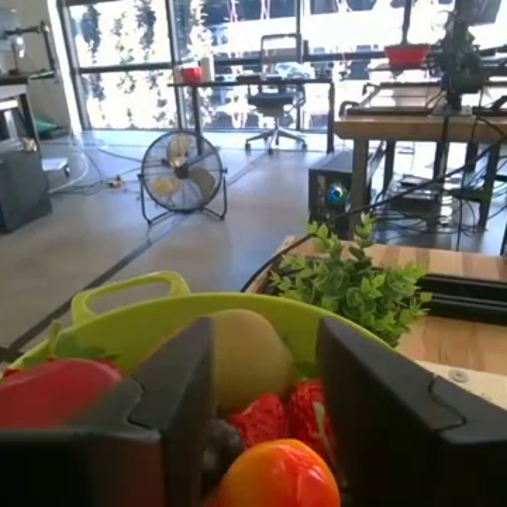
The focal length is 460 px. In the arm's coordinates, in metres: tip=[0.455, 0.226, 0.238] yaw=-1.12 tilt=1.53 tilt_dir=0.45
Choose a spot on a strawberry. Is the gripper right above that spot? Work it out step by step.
Strawberry: at (261, 421)
Going straight down, the gripper lands at: (279, 430)
Gap right in the image ≈ -0.005 m
Gap up in the image ≈ 0.012 m
Image right, in the arm's axes = (cos(yaw), sin(yaw)) = (cos(-1.12), sin(-1.12)) = (0.436, -0.900)
Image up, in the arm's axes = (-sin(yaw), cos(yaw)) = (0.900, 0.436)
Move = gap right · image right + gap up · image up = -0.005 · (0.436, -0.900) + 0.012 · (0.900, 0.436) = (0.009, 0.010) m
Goal = tip + move = (0.455, 0.226) + (0.009, 0.010) = (0.464, 0.236) m
Length of the move = √(0.009² + 0.010²) = 0.013 m
Lined up (within 0.02 m)? 0.013 < 0.02, so yes
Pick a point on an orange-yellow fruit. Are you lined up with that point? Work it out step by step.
Orange-yellow fruit: at (279, 476)
Going straight down, the gripper lands at: (279, 430)
Gap right in the image ≈ -0.002 m
Gap up in the image ≈ -0.016 m
Image right, in the arm's axes = (cos(yaw), sin(yaw)) = (cos(-1.12), sin(-1.12)) = (0.436, -0.900)
Image up, in the arm's axes = (-sin(yaw), cos(yaw)) = (0.900, 0.436)
Move = gap right · image right + gap up · image up = -0.002 · (0.436, -0.900) + (-0.016) · (0.900, 0.436) = (-0.015, -0.005) m
Goal = tip + move = (0.455, 0.226) + (-0.015, -0.005) = (0.440, 0.221) m
Length of the move = √((-0.015)² + (-0.005)²) = 0.016 m
Lined up (within 0.02 m)? 0.016 < 0.02, so yes
